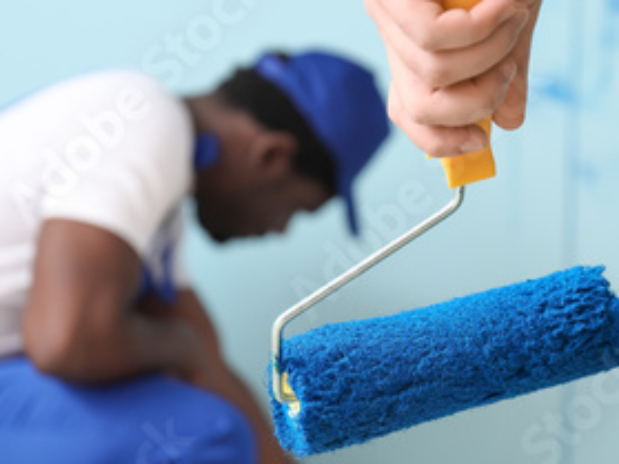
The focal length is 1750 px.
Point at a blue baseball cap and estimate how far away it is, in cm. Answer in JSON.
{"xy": [333, 112], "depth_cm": 198.0}
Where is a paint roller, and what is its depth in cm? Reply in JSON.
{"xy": [451, 331], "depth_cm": 96.7}
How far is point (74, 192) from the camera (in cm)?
173.0
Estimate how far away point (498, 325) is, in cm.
97.3
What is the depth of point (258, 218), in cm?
201.8
